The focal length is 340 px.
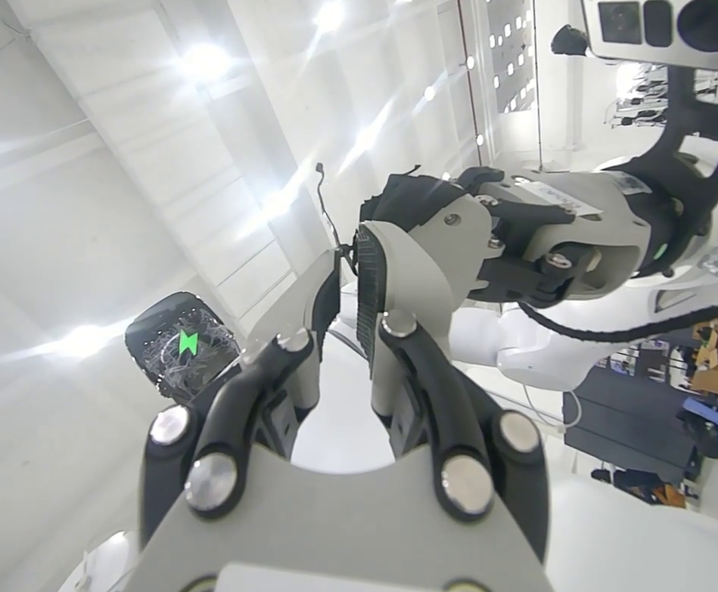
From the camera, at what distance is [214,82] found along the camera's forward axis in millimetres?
2435

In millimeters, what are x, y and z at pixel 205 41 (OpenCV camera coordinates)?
(-1223, -2023, 2324)

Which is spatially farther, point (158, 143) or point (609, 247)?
point (158, 143)

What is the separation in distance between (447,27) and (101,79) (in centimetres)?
499.7

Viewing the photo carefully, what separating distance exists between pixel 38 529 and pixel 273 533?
3806mm

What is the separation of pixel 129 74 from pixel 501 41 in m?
5.902

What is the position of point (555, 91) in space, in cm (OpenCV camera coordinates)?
(336.7, -353.6, 542.7)

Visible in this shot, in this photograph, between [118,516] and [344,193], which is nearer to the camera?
[118,516]

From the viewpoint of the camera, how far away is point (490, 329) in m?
0.512

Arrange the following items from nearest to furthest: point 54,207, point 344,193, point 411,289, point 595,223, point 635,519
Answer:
point 411,289
point 595,223
point 635,519
point 54,207
point 344,193

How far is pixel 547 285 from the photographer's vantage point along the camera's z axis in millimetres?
173

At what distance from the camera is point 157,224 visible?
2.561 m

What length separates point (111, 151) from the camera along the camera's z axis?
208.2cm

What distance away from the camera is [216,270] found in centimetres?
286.1

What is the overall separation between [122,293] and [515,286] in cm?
305.2

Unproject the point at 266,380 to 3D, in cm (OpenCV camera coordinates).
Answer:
(-2.3, 2.0, 8.5)

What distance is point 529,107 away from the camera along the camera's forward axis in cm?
587.3

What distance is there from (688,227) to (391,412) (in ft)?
0.625

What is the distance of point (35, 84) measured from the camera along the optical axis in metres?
1.829

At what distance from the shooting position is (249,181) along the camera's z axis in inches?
116.36

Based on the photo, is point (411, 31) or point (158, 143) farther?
point (411, 31)

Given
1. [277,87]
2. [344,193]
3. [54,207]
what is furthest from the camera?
[344,193]

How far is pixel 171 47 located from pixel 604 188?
2.925 metres
